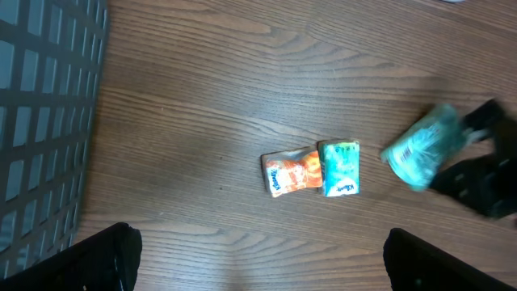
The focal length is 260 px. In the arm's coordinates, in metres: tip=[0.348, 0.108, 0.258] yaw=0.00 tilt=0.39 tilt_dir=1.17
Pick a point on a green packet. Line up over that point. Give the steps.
Green packet: at (338, 150)
Going straight down, the gripper lands at: (228, 151)
Offset right in the picture ≈ 0.143 m
Offset up in the picture ≈ 0.004 m
Picture right, in the arm's axes = (cos(yaw), sin(yaw)) = (cos(0.00), sin(0.00)) = (1.000, 0.000)
Picture up, in the arm's axes = (-sin(yaw), cos(yaw)) = (0.000, 1.000)
Move = offset right · picture right + offset up · picture up = 0.143 · (1.000, 0.000) + 0.004 · (0.000, 1.000) = (0.143, 0.004) m
New position = tip + move = (0.348, 0.108) + (0.143, 0.004) = (0.491, 0.112) m
Length of the move = √(0.143² + 0.004²) = 0.143 m
Already lined up (within 0.02 m)? 0.143 ≥ 0.02, so no
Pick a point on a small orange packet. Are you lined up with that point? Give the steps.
Small orange packet: at (292, 166)
Going straight down, the gripper lands at: (228, 151)
Offset right in the picture ≈ 0.080 m
Offset up in the picture ≈ -0.017 m
Picture right, in the arm's axes = (cos(yaw), sin(yaw)) = (cos(0.00), sin(0.00)) = (1.000, 0.000)
Picture up, in the arm's axes = (-sin(yaw), cos(yaw)) = (0.000, 1.000)
Move = offset right · picture right + offset up · picture up = 0.080 · (1.000, 0.000) + (-0.017) · (0.000, 1.000) = (0.080, -0.017) m
New position = tip + move = (0.348, 0.108) + (0.080, -0.017) = (0.428, 0.091) m
Length of the move = √(0.080² + (-0.017)²) = 0.082 m
Lined up (within 0.02 m)? 0.082 ≥ 0.02, so no
